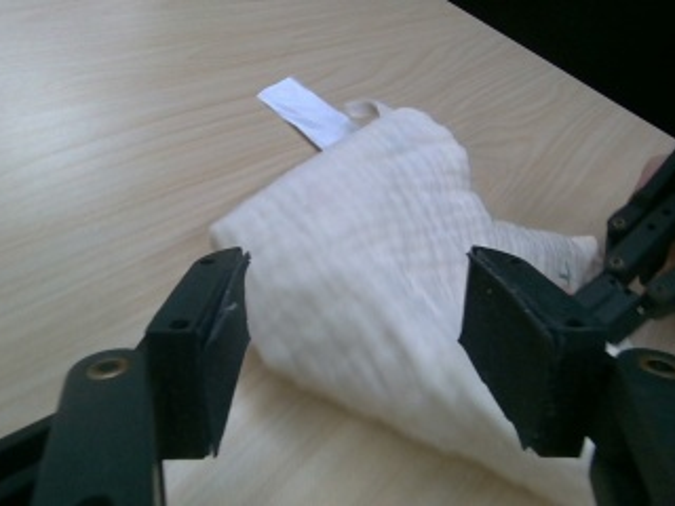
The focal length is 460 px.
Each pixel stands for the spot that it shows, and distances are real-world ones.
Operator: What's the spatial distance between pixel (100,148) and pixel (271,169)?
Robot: 8.7 centimetres.
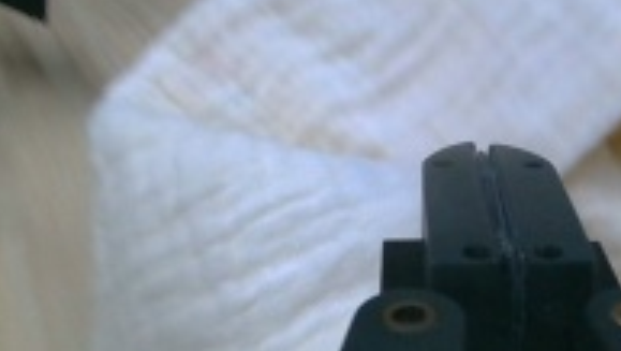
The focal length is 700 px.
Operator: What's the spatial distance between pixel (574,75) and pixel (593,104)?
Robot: 1.0 centimetres.
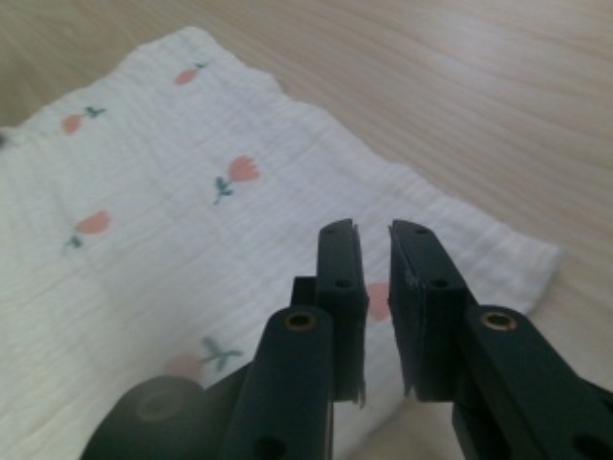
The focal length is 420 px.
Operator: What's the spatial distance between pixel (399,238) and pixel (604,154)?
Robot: 12.3 centimetres.
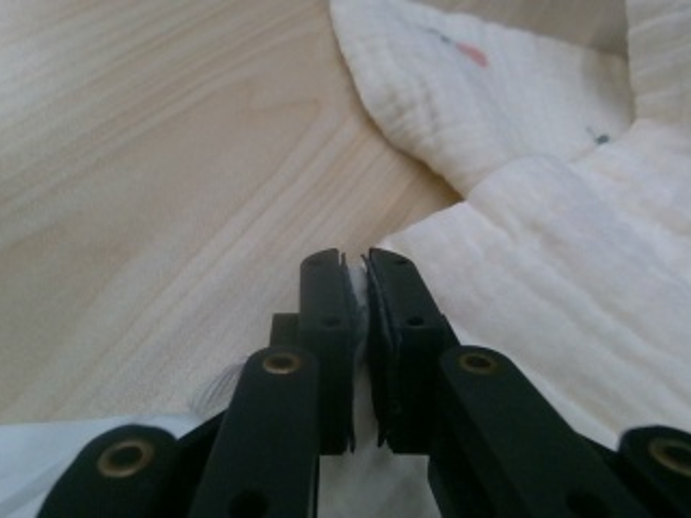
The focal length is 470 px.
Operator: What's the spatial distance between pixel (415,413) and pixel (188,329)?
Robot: 5.9 centimetres.
